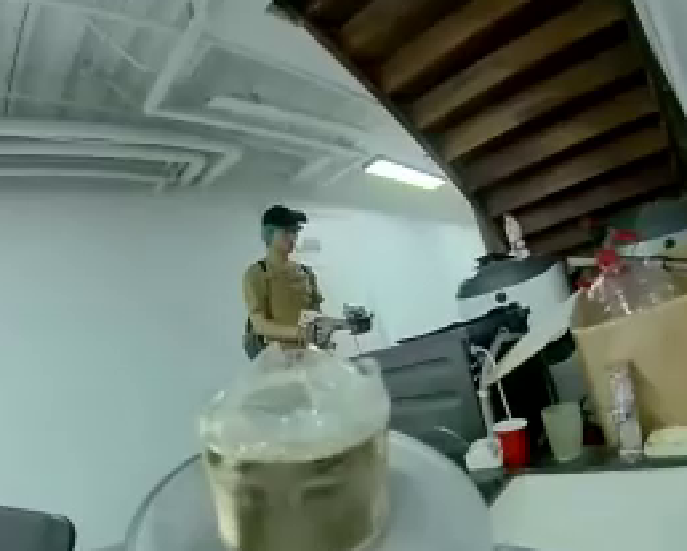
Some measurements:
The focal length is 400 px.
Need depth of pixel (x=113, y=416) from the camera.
Approx. 1.88 m

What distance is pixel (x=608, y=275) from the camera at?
Approx. 1.03 m

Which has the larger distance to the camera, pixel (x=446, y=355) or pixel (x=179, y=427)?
Pixel (x=179, y=427)

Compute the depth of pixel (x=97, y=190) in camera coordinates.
Approx. 2.26 m

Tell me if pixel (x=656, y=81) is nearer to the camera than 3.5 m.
Yep

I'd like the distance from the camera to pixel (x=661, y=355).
Approx. 0.63 m

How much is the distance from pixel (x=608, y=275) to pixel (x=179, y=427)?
Approx. 2.21 m

